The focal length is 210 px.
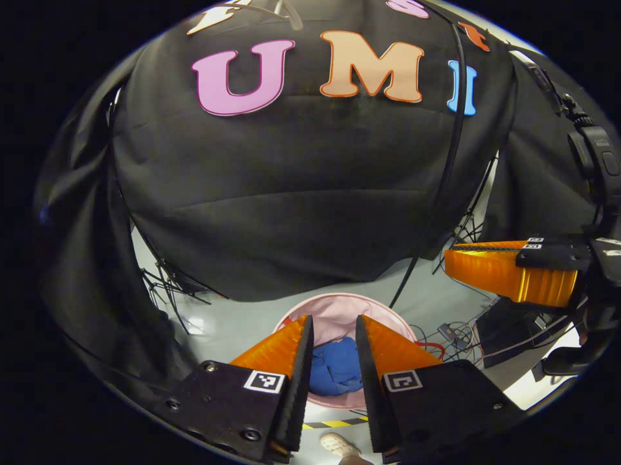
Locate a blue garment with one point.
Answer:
(335, 371)

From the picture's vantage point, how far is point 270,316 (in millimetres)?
1152

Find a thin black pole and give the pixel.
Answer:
(451, 161)

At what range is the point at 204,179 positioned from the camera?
51.9 centimetres

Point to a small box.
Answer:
(458, 336)

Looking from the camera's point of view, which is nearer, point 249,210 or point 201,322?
point 249,210

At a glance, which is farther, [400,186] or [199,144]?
[400,186]

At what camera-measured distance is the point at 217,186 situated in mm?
548

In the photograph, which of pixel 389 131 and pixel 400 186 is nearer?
pixel 389 131

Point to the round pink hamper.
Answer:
[335, 303]

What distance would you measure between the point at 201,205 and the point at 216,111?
319 millimetres

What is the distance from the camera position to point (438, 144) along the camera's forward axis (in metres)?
0.521

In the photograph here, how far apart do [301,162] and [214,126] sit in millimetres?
266

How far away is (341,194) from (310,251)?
297 millimetres

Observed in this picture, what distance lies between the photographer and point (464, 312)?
3.376 ft

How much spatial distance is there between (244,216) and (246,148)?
9.80 inches

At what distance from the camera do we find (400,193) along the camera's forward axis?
65.3 centimetres

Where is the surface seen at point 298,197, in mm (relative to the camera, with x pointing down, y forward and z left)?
(-123, 626, 38)

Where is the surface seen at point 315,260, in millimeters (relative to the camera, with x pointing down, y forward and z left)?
(133, 853, -19)

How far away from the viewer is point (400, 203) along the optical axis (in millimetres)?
687

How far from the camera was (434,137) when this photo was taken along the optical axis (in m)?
0.504
